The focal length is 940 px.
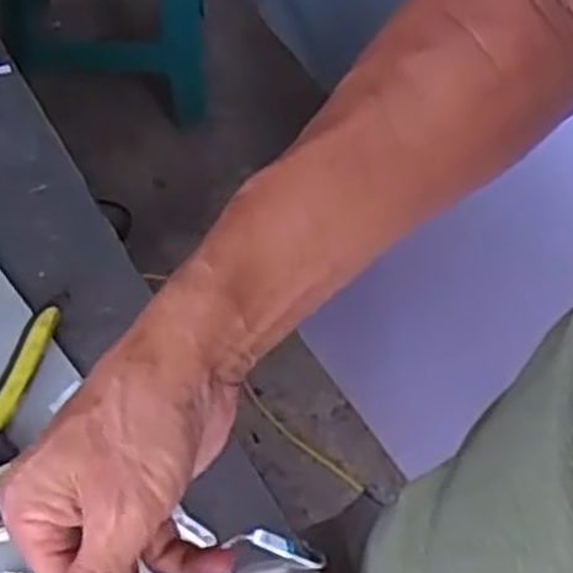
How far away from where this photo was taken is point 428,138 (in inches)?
15.32

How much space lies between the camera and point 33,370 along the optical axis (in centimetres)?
55.7

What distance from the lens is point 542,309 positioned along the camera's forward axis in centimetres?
147.0

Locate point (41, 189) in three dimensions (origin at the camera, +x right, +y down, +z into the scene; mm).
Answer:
(-179, -70, 667)

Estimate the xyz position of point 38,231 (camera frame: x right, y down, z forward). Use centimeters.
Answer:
(-17.3, -3.8, 63.9)

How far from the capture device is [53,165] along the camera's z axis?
0.686 meters

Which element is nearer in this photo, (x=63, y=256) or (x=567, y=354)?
(x=567, y=354)

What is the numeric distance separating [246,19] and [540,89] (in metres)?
1.663

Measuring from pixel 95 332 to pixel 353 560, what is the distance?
0.696 ft

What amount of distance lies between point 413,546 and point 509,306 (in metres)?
1.013

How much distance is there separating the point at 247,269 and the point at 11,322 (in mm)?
295

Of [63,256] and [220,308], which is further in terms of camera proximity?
[63,256]

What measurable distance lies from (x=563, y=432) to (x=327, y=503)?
3.575 feet

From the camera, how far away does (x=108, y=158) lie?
166.6cm

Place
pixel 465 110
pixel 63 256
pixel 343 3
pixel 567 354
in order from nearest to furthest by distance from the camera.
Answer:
1. pixel 567 354
2. pixel 465 110
3. pixel 63 256
4. pixel 343 3

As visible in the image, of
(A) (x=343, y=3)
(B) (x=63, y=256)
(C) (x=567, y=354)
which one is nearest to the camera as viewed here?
(C) (x=567, y=354)

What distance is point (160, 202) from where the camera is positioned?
1696mm

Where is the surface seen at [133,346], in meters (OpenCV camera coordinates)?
(-0.055, 0.021, 0.331)

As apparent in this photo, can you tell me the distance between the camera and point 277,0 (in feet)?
6.483

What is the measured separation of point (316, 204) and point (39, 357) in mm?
266

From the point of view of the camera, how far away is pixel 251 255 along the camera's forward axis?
1.156 feet

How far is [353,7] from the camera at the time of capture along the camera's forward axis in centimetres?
200.8
